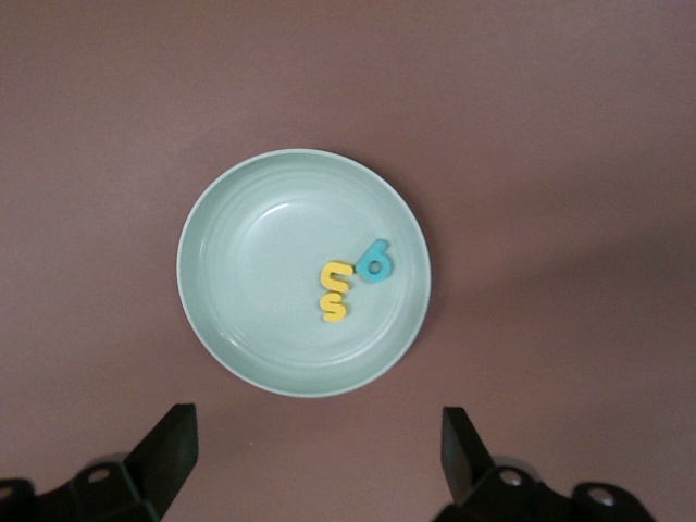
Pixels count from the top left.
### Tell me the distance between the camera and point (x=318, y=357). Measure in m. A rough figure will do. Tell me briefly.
Its depth is about 0.36 metres.

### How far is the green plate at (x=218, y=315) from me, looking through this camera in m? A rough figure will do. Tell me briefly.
Around 0.35 metres.

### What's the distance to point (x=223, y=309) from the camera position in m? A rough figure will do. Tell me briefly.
Roughly 0.36 metres.

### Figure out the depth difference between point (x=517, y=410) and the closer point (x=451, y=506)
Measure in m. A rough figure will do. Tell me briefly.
Just about 0.27 metres.

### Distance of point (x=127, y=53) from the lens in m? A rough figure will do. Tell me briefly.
Somewhere near 0.32 metres.

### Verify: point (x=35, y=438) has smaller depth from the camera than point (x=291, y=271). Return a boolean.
False

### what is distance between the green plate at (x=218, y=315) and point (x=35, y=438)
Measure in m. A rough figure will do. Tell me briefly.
About 0.25 metres apart.

